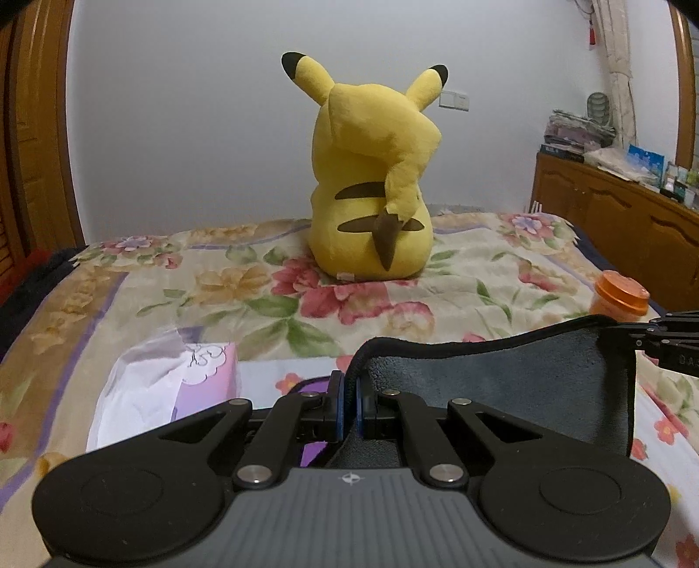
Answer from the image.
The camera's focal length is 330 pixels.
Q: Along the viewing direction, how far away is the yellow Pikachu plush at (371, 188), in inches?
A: Approximately 20.6in
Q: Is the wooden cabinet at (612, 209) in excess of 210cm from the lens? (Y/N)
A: N
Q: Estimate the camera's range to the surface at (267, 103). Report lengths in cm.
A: Approximately 121.6cm
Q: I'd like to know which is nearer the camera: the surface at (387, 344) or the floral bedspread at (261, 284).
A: The surface at (387, 344)
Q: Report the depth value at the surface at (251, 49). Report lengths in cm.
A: Approximately 105.8cm
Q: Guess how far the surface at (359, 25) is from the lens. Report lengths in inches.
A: Approximately 42.6in
